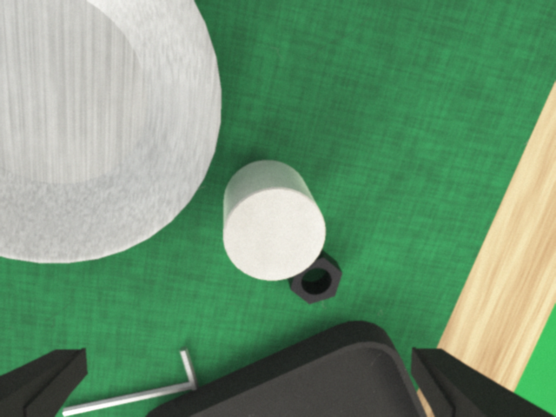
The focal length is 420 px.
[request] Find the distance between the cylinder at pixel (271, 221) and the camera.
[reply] About 18.0cm
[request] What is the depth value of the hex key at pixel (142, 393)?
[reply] About 25.7cm
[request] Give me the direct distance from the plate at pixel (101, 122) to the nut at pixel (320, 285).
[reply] About 14.1cm
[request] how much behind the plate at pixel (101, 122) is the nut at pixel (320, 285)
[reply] About 4.4cm
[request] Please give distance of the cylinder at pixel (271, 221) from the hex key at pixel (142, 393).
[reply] About 15.4cm
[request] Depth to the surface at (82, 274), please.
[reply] About 22.7cm
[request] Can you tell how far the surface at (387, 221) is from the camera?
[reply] About 23.6cm
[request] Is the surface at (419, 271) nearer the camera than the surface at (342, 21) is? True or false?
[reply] False
